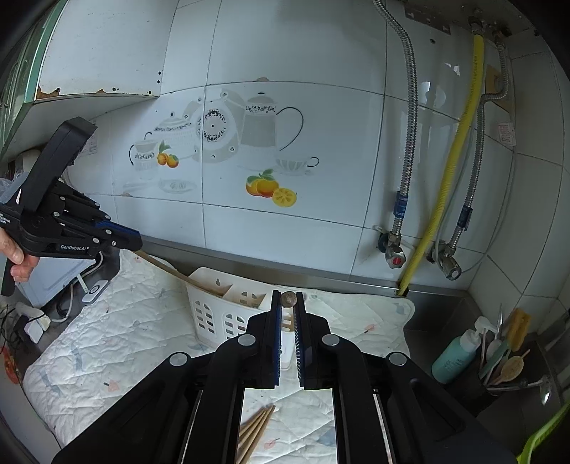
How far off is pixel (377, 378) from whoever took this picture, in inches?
It's about 2.5 in away.
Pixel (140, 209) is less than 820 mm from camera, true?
yep
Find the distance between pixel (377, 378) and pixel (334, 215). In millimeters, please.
It's about 356 mm.
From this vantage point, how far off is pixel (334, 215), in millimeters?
I'd estimate 401 mm.
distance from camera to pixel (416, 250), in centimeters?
Looks like 38.0 cm.
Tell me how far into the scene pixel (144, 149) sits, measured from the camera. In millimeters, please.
Estimated at 410 mm.
